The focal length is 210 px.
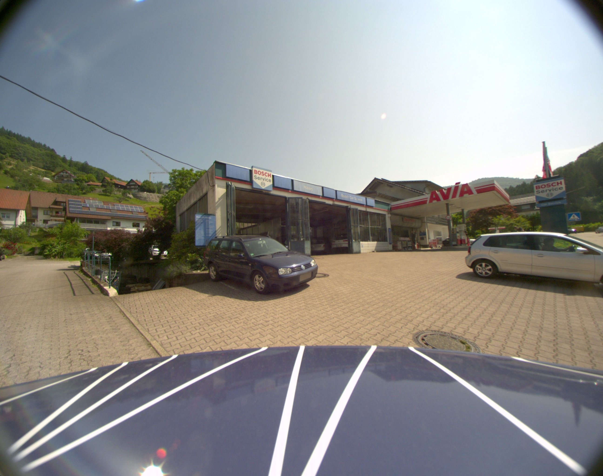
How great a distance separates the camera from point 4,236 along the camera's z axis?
40051 millimetres

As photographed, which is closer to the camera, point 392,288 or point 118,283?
point 392,288

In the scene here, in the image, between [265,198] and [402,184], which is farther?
[402,184]

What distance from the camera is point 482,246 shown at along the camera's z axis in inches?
269

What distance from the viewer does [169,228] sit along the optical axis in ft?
52.1

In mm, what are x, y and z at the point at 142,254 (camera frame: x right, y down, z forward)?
(-12507, 1116, 16485)

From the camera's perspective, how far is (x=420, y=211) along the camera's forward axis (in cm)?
2146

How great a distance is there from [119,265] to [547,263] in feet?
71.7

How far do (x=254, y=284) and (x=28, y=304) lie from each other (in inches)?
246

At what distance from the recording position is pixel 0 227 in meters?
43.2

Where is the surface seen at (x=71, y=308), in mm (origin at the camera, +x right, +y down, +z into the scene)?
(-5853, 1722, 5366)

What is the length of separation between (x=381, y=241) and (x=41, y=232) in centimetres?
7870

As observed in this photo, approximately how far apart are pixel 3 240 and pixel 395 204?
64.7m

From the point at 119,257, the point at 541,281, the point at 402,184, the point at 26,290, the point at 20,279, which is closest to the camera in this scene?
the point at 541,281

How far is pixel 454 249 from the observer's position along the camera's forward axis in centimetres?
1701

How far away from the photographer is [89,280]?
8.85 meters

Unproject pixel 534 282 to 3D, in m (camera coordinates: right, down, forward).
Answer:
(6.48, 1.19, 5.93)

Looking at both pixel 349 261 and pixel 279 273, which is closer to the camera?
pixel 279 273

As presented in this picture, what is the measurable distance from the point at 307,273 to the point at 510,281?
673cm

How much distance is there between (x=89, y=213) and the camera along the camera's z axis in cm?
4944

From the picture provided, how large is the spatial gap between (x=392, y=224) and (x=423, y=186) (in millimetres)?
10722

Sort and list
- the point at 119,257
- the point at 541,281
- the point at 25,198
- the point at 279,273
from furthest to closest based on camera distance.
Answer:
the point at 25,198 → the point at 119,257 → the point at 541,281 → the point at 279,273

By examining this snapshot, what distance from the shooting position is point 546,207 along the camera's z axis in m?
12.7
